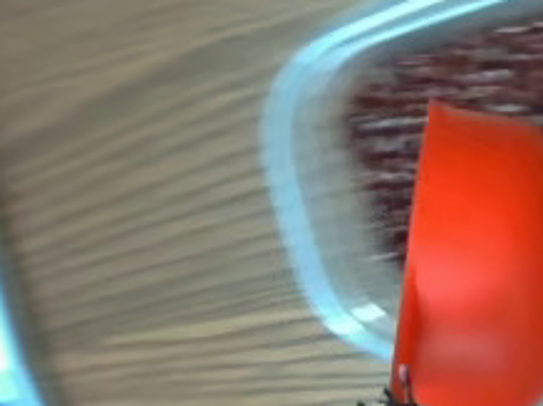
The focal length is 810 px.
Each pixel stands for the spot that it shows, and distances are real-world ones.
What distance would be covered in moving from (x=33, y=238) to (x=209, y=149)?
107 millimetres

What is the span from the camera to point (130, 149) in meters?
0.38

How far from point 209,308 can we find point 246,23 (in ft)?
0.42

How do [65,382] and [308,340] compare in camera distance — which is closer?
[308,340]

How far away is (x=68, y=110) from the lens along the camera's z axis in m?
0.39

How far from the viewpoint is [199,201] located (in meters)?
0.37

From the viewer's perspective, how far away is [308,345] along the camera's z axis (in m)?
0.36

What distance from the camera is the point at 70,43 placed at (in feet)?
1.25

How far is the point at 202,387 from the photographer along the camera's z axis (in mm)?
385

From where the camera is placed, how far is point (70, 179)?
39.5cm

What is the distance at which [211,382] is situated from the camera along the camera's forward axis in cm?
38.2

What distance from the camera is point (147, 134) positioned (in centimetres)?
37.2

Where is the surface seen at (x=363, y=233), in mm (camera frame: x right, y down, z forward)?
(34, 11, 287)

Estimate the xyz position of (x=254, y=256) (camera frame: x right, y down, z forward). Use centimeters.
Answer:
(-0.6, 2.3, 36.0)

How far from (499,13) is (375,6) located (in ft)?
0.20

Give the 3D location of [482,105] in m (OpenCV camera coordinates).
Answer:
(0.074, -0.034, 0.273)

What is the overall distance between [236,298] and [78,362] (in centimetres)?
9.5

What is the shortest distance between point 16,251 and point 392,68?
0.734 ft

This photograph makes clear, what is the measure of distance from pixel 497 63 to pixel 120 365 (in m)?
0.23
